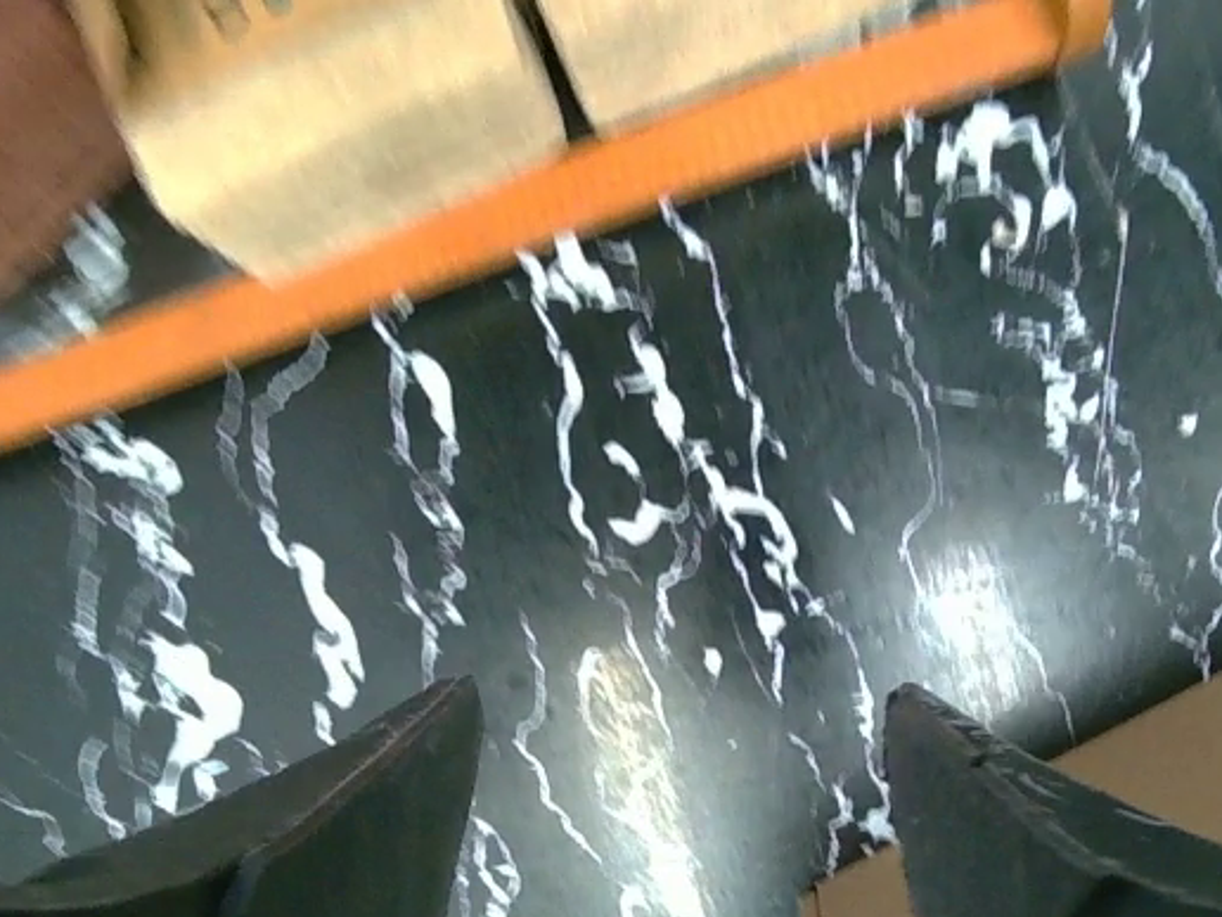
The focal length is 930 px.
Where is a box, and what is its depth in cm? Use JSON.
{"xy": [294, 129], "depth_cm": 21.8}
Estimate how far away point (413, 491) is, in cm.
29.4
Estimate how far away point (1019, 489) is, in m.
0.272
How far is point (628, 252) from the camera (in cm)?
28.2
